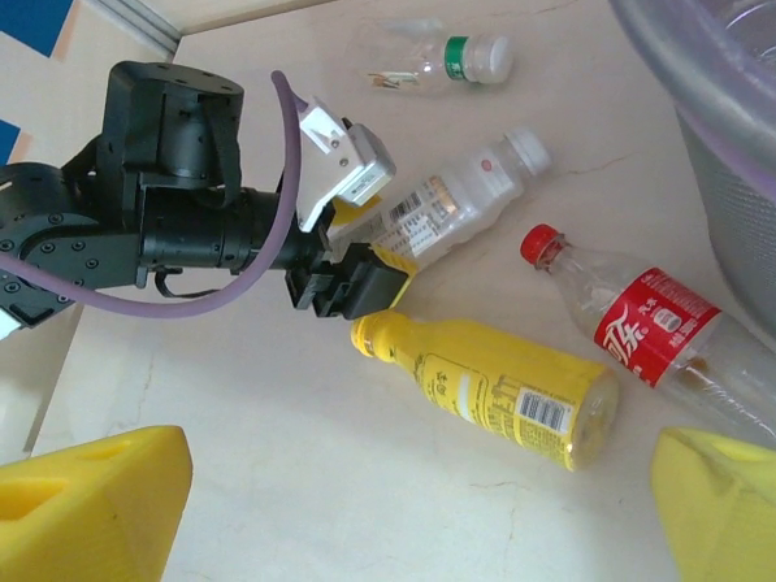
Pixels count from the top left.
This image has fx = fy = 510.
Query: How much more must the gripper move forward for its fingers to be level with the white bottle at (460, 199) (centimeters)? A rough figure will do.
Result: About 29 cm.
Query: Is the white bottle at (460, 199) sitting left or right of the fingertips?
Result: Right.
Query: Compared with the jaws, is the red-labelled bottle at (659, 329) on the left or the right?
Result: Right.
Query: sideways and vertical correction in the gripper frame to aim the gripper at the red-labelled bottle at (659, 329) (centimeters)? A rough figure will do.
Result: Right: 14 cm, down: 9 cm.
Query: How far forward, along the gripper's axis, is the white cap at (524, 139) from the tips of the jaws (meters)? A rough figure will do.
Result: About 0.34 m.
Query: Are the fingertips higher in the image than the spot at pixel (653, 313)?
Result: No.
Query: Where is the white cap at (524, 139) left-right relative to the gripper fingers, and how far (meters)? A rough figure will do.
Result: Right: 0.08 m.
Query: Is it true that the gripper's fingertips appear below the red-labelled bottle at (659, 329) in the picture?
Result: Yes.
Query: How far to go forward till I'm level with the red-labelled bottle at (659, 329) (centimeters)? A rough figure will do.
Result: About 18 cm.
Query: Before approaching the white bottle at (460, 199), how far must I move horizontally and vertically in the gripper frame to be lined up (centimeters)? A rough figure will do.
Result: Right: 3 cm, down: 5 cm.
